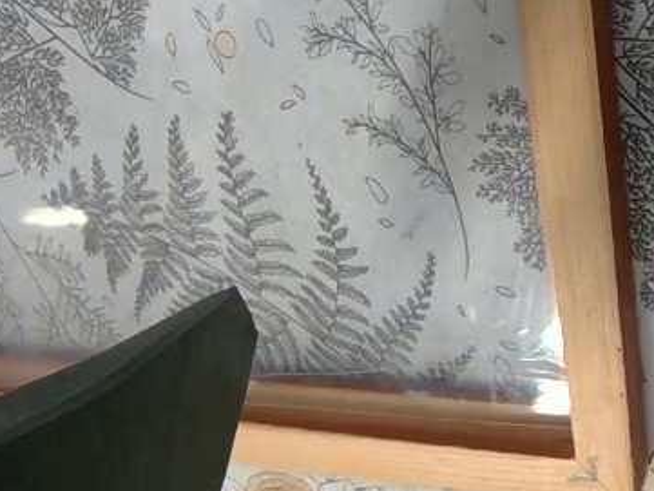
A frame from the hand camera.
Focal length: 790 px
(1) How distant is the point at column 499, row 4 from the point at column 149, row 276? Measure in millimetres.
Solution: about 150 millimetres
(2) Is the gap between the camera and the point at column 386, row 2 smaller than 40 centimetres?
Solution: yes
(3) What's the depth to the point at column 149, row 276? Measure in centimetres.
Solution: about 27 centimetres
